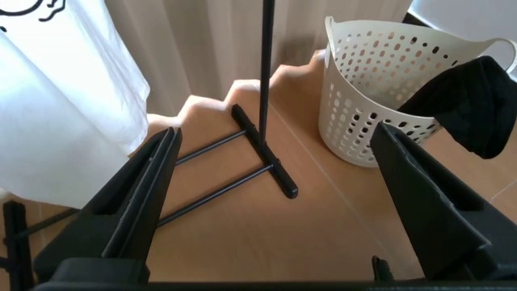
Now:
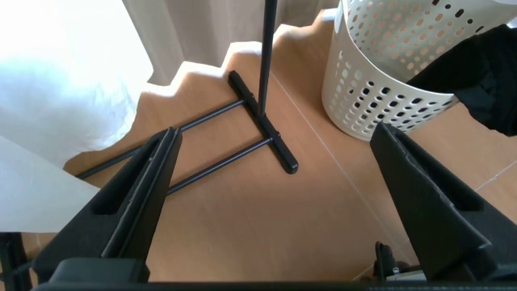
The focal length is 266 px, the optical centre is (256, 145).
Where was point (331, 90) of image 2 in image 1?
[326, 119]
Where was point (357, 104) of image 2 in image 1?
[350, 130]
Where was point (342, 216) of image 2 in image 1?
[343, 239]
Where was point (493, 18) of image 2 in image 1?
[464, 53]
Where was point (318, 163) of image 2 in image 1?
[317, 188]
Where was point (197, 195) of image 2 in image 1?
[201, 219]
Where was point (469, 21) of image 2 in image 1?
[445, 56]
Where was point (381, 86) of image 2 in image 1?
[369, 112]
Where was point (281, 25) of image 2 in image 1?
[280, 65]
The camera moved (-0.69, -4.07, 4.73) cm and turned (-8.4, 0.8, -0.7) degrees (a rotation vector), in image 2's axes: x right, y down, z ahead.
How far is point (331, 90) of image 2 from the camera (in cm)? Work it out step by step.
In image 1: (326, 119)
Lens distortion: small
Without the rotation = (326, 119) rotated by (8.4, -0.8, 0.7) degrees = (324, 80)
Shift in y = 80 - 90 = -10 px
Pixels from centre = 80 - 145 = -65 px
Depth = (focal length * move down - pixels from centre * move ahead) / shift = (266 * (-4.07) - (-65) * 4.73) / (-10) = (-1082.62 - (-307.45)) / (-10) = -775.17 / (-10) = 77.5 cm
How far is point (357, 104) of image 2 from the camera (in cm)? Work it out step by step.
In image 1: (350, 130)
Lens distortion: small
Without the rotation = (350, 130) rotated by (8.4, -0.8, 0.7) degrees = (348, 92)
Shift in y = 92 - 104 = -12 px
Pixels from centre = 92 - 145 = -53 px
Depth = (focal length * move down - pixels from centre * move ahead) / shift = (266 * (-4.07) - (-53) * 4.73) / (-12) = (-1082.62 - (-250.69)) / (-12) = -831.93 / (-12) = 69.3 cm
